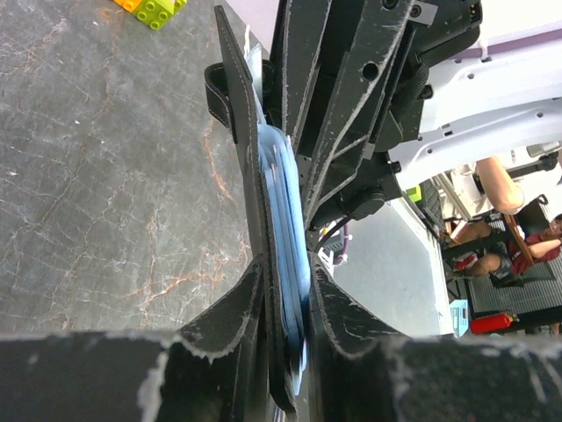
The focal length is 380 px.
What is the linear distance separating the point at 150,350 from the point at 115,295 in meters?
0.276

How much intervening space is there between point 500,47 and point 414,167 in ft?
0.451

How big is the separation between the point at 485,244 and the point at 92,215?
3742 millimetres

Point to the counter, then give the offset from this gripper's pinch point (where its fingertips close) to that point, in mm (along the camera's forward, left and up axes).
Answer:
[45,177], offset (127, 172, 43)

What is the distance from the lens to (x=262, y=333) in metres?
0.098

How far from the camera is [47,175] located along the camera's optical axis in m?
0.278

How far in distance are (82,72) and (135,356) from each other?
1.207 ft

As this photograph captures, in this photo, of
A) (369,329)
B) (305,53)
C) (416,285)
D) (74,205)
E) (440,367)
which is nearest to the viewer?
(440,367)

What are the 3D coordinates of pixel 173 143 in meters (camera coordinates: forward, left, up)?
(0.390, 0.109, 0.068)

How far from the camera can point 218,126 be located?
0.459 meters

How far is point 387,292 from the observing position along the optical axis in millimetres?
647

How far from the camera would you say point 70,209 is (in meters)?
0.282

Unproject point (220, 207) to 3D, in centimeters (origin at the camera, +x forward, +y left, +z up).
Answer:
(40.8, 6.4, 0.3)

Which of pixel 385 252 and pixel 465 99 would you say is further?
pixel 385 252

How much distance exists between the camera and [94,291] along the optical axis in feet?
0.895

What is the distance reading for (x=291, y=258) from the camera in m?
0.108

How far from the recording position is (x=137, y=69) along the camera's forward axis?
1.277ft

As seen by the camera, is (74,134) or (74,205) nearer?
(74,205)
